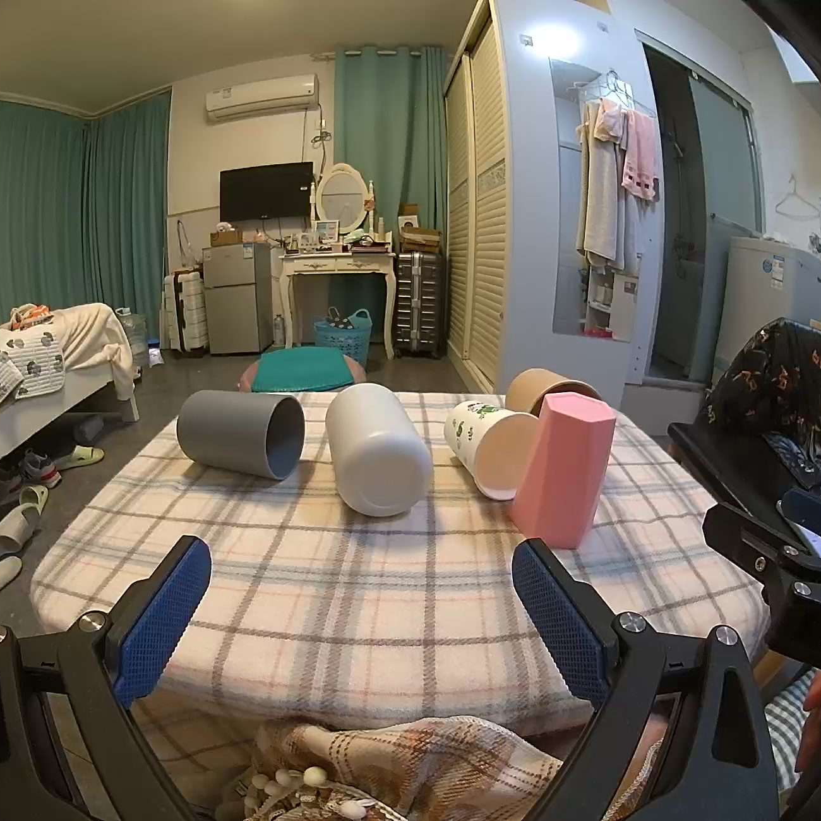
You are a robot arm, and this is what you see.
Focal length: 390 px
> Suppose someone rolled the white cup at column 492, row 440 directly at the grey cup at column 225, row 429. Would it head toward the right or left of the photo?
Left
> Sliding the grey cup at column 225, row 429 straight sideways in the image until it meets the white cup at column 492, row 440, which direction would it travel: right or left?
Right
